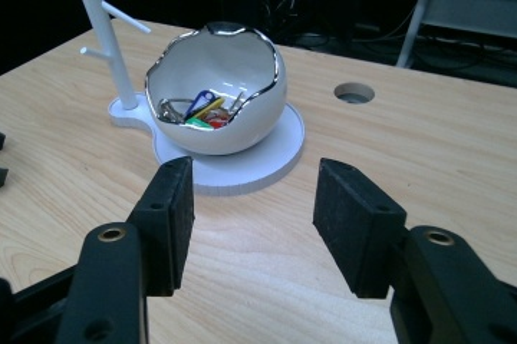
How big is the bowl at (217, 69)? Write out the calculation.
Actual size ≈ 12.7 cm
Opposite edges: (154, 116), (283, 62)
Size in pixels = √((283 - 154)² + (116 - 62)²) = 140 px
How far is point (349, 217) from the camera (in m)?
0.082
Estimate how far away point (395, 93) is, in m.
0.388
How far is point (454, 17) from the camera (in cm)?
131.9
